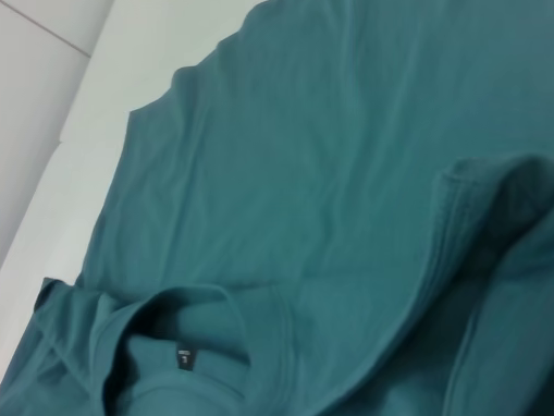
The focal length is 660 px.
Q1. Could you estimate how far point column 79, row 98 is from the camera?
A1. 105.3 centimetres

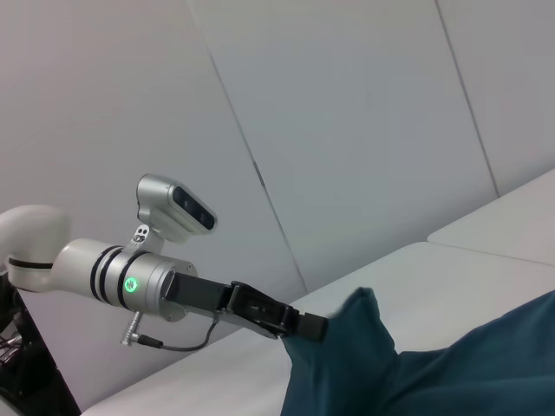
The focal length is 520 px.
Q2. Could you estimate how far point column 463, row 296 is from the camera?
A2. 61.8 centimetres

